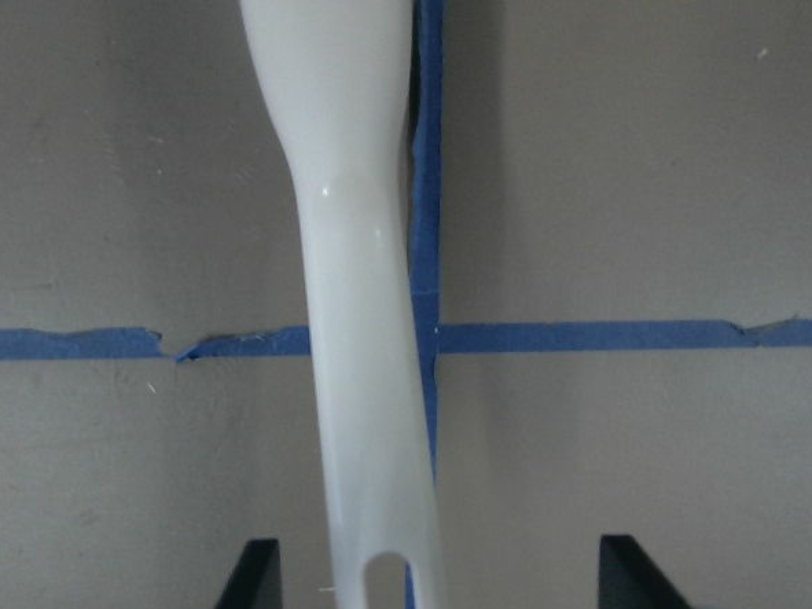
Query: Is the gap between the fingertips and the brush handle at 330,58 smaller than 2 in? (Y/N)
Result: N.
